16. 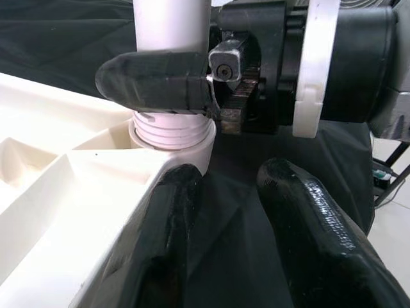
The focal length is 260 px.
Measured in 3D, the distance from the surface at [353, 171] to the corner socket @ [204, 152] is 16.0 cm.
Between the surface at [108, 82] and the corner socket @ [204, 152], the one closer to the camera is the surface at [108, 82].
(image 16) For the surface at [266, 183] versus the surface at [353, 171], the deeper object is the surface at [353, 171].
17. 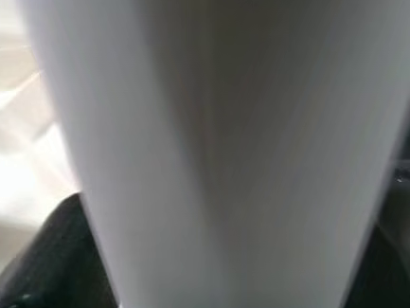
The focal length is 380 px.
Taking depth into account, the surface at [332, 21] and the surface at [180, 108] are 2.0 cm apart.
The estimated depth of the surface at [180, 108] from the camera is 4.6 cm.
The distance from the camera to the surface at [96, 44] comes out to 4.9 cm.
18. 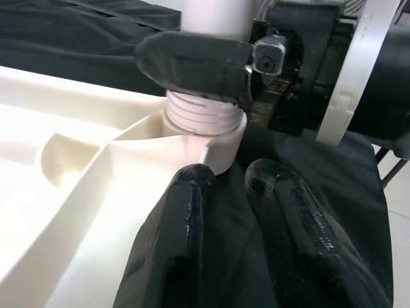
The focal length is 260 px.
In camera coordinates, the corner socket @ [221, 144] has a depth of 13.8 cm.
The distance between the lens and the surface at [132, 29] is 30.5 cm.
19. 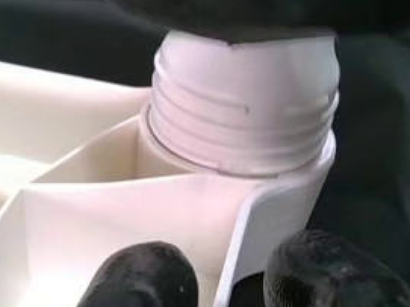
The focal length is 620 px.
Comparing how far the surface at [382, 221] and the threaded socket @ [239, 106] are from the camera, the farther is the surface at [382, 221].
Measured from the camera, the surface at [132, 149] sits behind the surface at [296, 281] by 9.9 cm.
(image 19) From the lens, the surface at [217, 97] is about 15.4 cm away.
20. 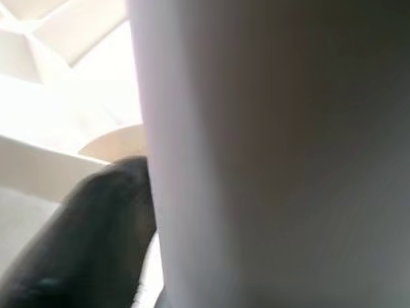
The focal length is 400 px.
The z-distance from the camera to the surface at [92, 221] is 6.6 cm.
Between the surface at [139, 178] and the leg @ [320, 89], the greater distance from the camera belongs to the surface at [139, 178].
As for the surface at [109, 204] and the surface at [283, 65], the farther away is the surface at [109, 204].
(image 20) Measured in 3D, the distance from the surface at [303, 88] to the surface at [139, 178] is 4.3 cm.
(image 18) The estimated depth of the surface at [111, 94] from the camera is 14.8 cm.
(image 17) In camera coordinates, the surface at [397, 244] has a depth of 7.3 cm.
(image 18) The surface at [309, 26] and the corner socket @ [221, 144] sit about 6.7 cm from each other.
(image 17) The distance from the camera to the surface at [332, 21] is 4.2 cm.
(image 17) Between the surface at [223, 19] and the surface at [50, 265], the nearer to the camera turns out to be the surface at [223, 19].
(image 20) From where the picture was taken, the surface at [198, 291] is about 6.4 cm away.
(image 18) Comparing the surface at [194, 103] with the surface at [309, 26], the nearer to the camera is the surface at [309, 26].
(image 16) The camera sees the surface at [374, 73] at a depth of 8.8 cm.
